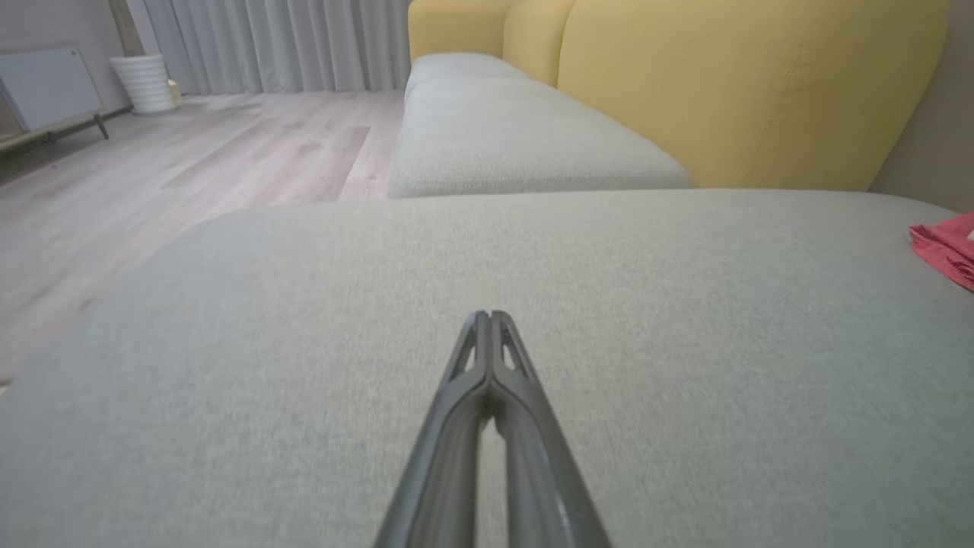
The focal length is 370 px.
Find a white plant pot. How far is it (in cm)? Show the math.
Location: (140, 71)
Opposite edges: (124, 88), (167, 77)
Span in pixels = √((167 - 124)² + (88 - 77)²) = 44 px
Physical span ≈ 28.5 cm
Distance from the camera = focal length · physical span / span in pixels = 370 · 28.5 / 44 = 239.7 cm
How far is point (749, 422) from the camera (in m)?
0.20
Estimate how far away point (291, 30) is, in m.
3.00
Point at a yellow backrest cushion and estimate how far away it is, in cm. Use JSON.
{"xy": [769, 86], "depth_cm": 56.8}
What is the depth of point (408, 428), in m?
0.20
